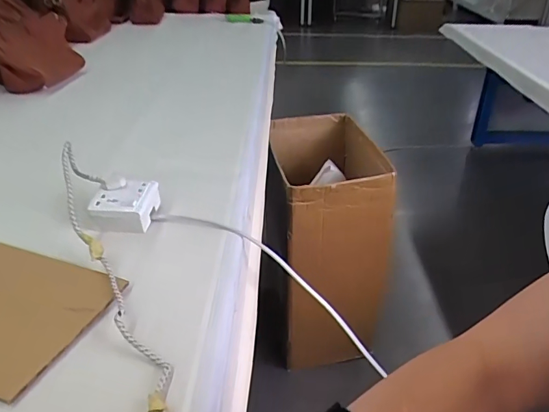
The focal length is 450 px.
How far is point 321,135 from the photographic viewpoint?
1.48 metres

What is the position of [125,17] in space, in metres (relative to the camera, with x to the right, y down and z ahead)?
(-0.741, -0.941, 2.295)

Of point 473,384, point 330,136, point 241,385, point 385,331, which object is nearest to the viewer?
point 473,384

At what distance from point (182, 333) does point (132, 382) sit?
0.823 ft

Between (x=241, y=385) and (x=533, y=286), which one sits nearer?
(x=533, y=286)

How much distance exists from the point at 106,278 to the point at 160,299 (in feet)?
0.44

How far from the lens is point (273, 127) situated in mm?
1451

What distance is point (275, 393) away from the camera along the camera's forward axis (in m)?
1.42

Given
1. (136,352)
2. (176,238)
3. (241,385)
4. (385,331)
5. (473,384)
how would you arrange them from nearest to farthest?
1. (473,384)
2. (136,352)
3. (241,385)
4. (176,238)
5. (385,331)

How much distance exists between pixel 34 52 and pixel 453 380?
1.53 m

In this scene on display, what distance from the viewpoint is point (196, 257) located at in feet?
2.41

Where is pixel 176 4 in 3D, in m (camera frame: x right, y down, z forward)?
(-0.554, -1.145, 2.585)

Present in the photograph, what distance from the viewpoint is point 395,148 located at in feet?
8.90

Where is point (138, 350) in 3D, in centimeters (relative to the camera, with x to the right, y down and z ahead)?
(-15.3, 16.4, 51.9)

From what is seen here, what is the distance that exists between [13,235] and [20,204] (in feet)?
0.43

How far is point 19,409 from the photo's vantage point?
0.47 metres

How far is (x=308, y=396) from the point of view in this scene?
1.44 metres

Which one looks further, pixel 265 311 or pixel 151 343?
pixel 265 311

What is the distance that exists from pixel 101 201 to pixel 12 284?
0.577ft

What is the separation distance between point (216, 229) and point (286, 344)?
90.0cm

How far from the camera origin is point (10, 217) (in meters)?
1.75

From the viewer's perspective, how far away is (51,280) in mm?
611
